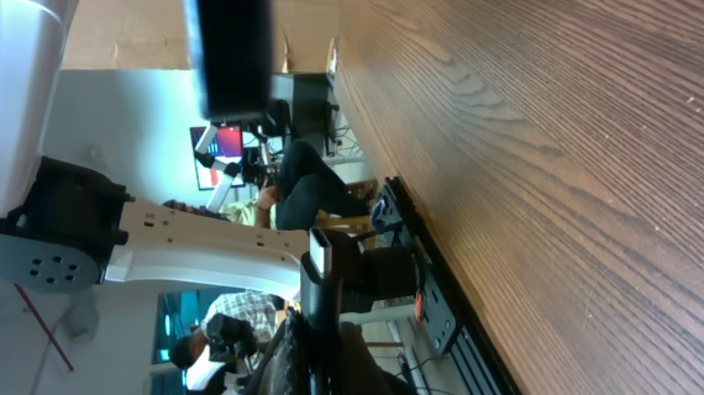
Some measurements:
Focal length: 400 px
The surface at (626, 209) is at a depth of 257 mm.
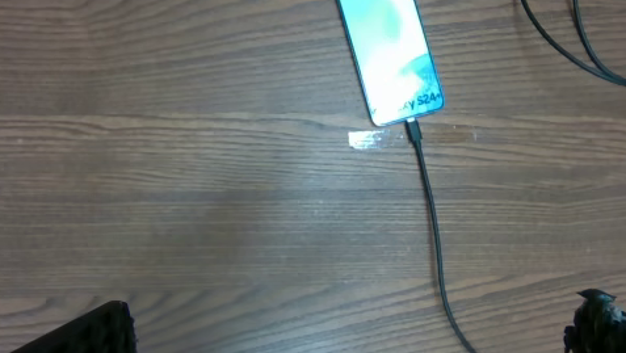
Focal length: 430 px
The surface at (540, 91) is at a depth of 429 mm.
